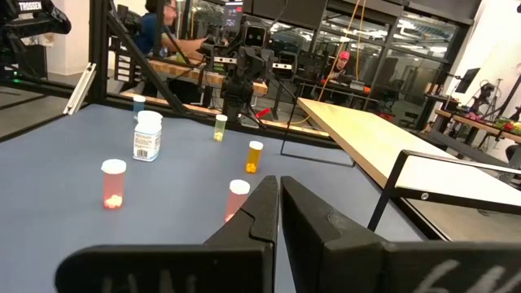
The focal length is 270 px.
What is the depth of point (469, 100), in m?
3.376
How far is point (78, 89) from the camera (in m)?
0.651
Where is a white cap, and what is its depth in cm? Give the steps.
Pixel: (112, 166)
Endpoints: (102, 166), (125, 166)
Size in the image = 125 - 102 = 23 px
Physical size ~ 2.7 cm
Depth = focal length * physical size / size in the image = 270 * 2.7 / 23 = 31.7 cm
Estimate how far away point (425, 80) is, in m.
4.364
